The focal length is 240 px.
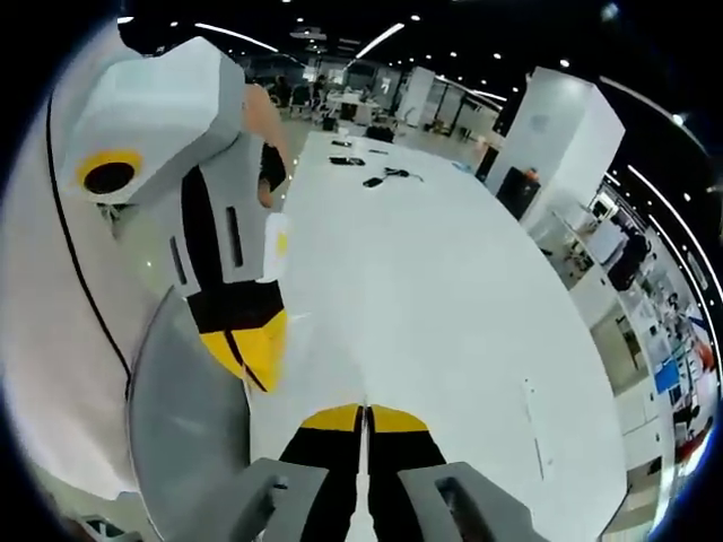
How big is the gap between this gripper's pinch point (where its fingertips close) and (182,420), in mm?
276

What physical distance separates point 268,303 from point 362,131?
5023 millimetres

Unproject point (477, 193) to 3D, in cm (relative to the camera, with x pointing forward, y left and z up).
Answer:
(119.3, -66.8, 56.5)

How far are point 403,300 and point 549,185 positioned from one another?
2.50 meters

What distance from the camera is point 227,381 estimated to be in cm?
32.2

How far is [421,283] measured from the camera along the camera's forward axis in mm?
580

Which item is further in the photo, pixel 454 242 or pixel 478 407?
pixel 454 242

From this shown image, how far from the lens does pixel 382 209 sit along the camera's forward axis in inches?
30.45

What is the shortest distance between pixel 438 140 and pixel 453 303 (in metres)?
6.00

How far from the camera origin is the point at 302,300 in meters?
0.47

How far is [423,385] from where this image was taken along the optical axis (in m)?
0.41

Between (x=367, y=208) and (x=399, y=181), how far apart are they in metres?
0.35

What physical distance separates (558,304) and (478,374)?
0.60 metres

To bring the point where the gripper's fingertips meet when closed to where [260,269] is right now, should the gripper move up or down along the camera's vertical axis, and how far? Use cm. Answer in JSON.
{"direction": "up", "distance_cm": 6.4}

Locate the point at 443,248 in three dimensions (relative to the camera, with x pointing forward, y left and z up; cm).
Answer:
(70.7, -25.2, 13.0)

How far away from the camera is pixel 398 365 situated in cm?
42.7

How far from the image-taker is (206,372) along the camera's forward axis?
289 mm

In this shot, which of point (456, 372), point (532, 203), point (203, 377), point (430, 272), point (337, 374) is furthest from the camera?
point (532, 203)

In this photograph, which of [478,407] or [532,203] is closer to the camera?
[478,407]

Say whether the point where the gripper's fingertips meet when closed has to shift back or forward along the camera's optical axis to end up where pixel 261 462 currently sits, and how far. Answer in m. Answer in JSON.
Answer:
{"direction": "back", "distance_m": 0.076}

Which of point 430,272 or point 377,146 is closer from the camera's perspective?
point 430,272

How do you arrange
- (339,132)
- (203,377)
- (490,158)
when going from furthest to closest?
(490,158), (339,132), (203,377)

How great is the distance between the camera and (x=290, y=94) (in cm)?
386.0

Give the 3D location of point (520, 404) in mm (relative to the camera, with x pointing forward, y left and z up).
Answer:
(412, -360, -260)

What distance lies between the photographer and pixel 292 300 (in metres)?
0.46

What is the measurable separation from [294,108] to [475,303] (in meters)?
5.84

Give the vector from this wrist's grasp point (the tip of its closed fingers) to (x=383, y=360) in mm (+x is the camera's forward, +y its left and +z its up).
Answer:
(299, -28, -74)
